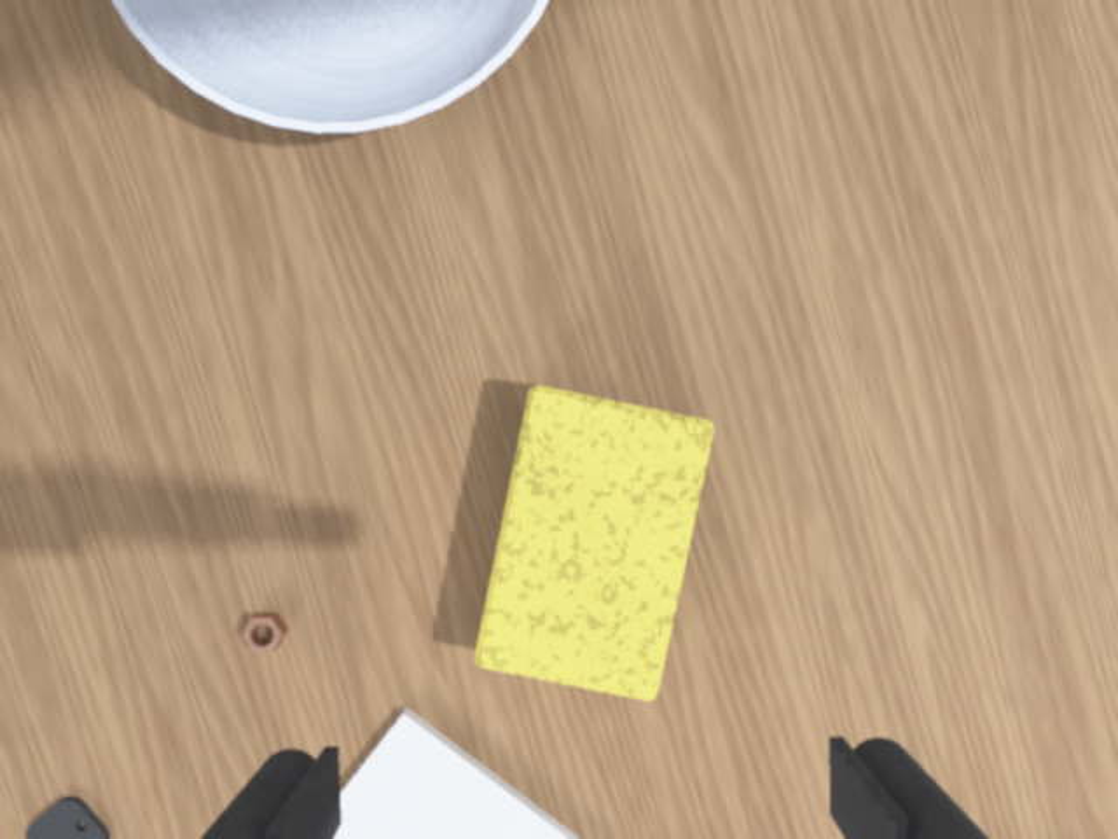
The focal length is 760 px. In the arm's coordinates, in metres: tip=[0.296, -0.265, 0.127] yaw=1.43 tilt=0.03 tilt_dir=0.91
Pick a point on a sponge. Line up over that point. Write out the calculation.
Sponge: pixel (593, 542)
Where the gripper would land: (566, 568)
Offset right in the picture ≈ 0.009 m
Offset up in the picture ≈ 0.008 m
Picture right, in the arm's axes = (cos(yaw), sin(yaw)) = (cos(1.43), sin(1.43)) = (0.140, 0.990)
Picture up, in the arm's axes = (-sin(yaw), cos(yaw)) = (-0.990, 0.140)
Move = offset right × picture right + offset up × picture up = 0.009 × (0.140, 0.990) + 0.008 × (-0.990, 0.140) = (-0.007, 0.010) m
Goal = tip + move = (0.296, -0.265) + (-0.007, 0.010) = (0.289, -0.255) m
Distance to move = √((-0.007)² + 0.010²) = 0.012 m
Lined up to begin with (within 0.02 m)? 0.012 < 0.02, so yes
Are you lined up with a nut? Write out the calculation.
Nut: pixel (254, 631)
Where the gripper would land: (566, 568)
Offset right in the picture ≈ -0.117 m
Offset up in the picture ≈ -0.026 m
Picture right, in the arm's axes = (cos(yaw), sin(yaw)) = (cos(1.43), sin(1.43)) = (0.140, 0.990)
Picture up, in the arm's axes = (-sin(yaw), cos(yaw)) = (-0.990, 0.140)
Move = offset right × picture right + offset up × picture up = -0.117 × (0.140, 0.990) + (-0.026) × (-0.990, 0.140) = (0.009, -0.119) m
Goal = tip + move = (0.296, -0.265) + (0.009, -0.119) = (0.305, -0.384) m
Distance to move = √(0.009² + (-0.119)²) = 0.119 m
Lined up (within 0.02 m)? 0.119 ≥ 0.02, so no
